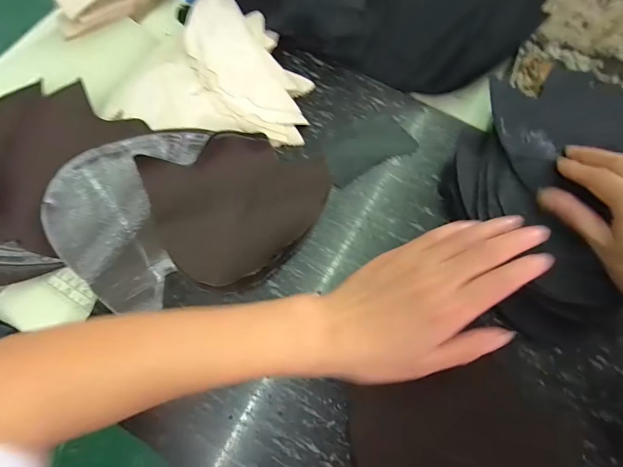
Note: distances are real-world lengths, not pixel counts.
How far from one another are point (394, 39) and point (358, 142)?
110mm

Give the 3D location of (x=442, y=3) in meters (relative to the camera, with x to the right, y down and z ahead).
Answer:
(0.122, -0.215, 0.334)

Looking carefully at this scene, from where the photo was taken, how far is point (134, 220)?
32.6cm

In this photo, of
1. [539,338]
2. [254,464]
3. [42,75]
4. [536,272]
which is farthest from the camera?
[42,75]

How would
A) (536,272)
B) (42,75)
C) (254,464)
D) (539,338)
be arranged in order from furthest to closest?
(42,75), (539,338), (254,464), (536,272)

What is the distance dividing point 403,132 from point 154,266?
27.5 cm

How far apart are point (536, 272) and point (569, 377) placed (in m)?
0.131

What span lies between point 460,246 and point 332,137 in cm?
18.5

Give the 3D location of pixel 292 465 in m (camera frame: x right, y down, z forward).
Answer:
(-0.015, 0.176, 0.272)

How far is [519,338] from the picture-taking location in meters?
0.300

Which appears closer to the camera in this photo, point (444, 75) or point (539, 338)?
point (539, 338)

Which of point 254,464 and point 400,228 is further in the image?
point 400,228

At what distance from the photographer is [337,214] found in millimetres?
337

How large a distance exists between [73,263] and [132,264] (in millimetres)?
47

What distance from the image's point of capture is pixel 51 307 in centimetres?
32.0

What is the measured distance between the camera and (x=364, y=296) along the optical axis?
231 mm

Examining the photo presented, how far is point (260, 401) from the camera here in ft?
0.937

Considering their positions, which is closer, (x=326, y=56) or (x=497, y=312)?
(x=497, y=312)

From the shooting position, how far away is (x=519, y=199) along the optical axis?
30.6 cm

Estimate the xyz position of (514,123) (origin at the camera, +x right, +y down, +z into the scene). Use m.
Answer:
(0.187, -0.102, 0.331)

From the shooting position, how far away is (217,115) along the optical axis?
0.346 meters

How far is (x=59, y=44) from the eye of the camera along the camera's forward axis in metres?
0.387

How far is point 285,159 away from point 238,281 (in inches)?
5.06
